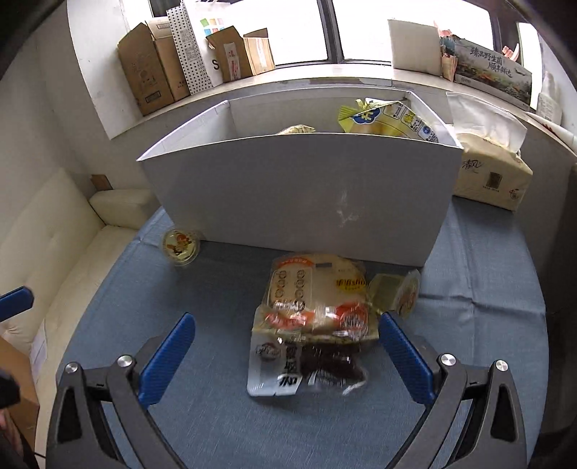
Depth ordering question: pixel (115, 223) in front of pixel (320, 349) relative to the camera?
1. Yes
2. No
2
Depth ordering question: pixel (344, 230) in front of pixel (260, 92) relative to the camera?
1. Yes
2. No
1
Depth ordering question: pixel (102, 301) in front of pixel (314, 326) relative to the camera?
1. Yes
2. No
2
